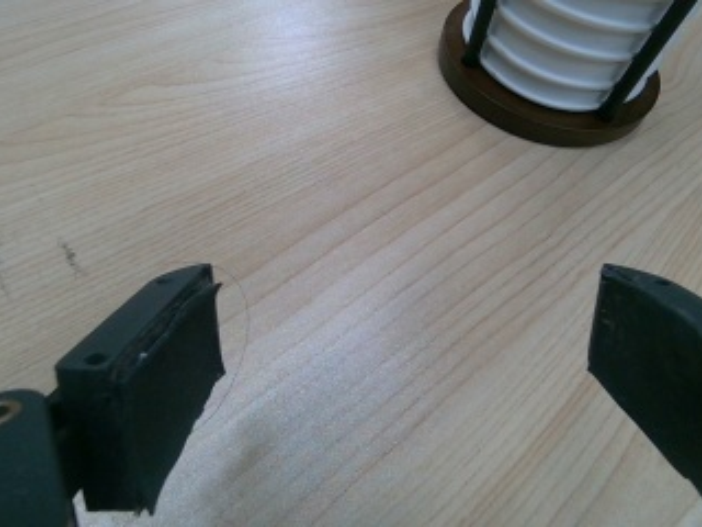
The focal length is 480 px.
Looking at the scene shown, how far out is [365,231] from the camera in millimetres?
177

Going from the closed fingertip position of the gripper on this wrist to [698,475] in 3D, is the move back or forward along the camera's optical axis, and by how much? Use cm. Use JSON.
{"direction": "back", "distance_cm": 4.2}

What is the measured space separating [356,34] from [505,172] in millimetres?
107

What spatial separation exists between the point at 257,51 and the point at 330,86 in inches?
1.59

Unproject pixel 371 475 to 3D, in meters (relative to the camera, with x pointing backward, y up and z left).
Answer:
(-0.134, -0.060, -0.006)

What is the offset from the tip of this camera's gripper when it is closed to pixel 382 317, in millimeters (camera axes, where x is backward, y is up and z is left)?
(-46, -10, 0)

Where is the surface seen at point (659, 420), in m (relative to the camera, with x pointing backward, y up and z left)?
(-0.080, -0.027, -0.052)

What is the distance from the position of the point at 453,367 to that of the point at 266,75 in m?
0.15

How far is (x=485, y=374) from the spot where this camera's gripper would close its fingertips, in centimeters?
5.8

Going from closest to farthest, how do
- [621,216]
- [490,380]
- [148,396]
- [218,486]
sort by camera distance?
[148,396] → [218,486] → [490,380] → [621,216]

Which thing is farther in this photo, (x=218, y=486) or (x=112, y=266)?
(x=112, y=266)

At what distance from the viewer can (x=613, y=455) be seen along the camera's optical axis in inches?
5.61

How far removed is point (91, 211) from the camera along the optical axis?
0.17 meters

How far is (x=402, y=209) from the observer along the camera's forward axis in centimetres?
18.4

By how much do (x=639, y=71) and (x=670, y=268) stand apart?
0.08m

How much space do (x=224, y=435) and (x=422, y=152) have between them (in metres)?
0.13

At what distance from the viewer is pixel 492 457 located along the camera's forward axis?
0.457 ft

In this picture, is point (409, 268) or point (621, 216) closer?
point (409, 268)

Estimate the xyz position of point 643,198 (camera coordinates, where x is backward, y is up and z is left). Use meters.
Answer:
(-0.199, 0.027, -0.124)

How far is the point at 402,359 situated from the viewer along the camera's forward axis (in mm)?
153

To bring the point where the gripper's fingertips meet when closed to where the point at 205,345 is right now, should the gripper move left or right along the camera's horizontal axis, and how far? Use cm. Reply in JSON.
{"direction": "left", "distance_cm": 3.9}

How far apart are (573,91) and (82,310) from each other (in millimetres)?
205

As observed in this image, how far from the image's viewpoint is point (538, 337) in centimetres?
16.1

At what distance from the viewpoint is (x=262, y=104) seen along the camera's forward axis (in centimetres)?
20.7

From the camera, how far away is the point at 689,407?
0.07 meters

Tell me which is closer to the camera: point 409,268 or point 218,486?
point 218,486

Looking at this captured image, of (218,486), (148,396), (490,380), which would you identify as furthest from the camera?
(490,380)
